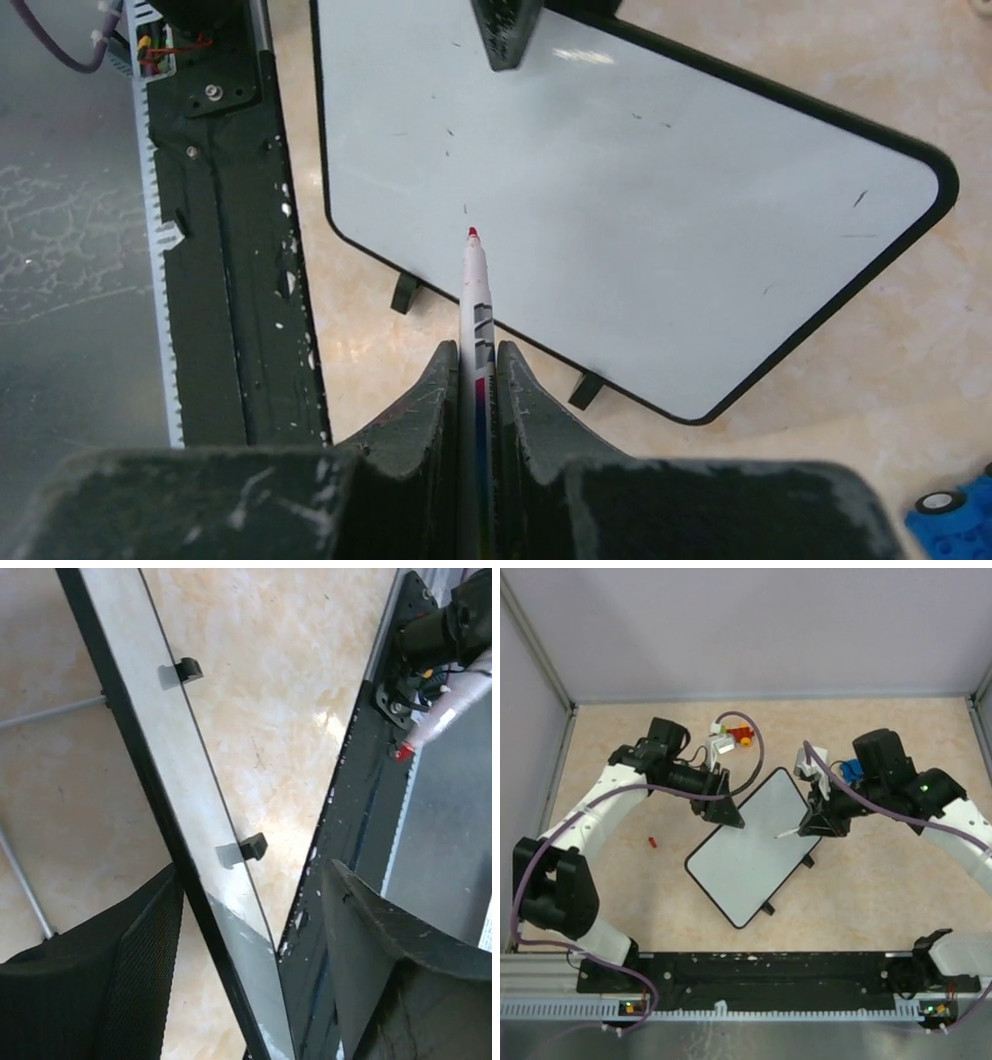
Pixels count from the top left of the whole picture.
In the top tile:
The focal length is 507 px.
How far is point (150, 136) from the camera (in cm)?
43.3
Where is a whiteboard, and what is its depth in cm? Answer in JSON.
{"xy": [655, 210], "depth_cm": 24.0}
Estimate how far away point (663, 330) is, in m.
0.285
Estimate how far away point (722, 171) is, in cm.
21.4
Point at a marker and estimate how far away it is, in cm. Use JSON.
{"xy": [476, 290], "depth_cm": 15.4}
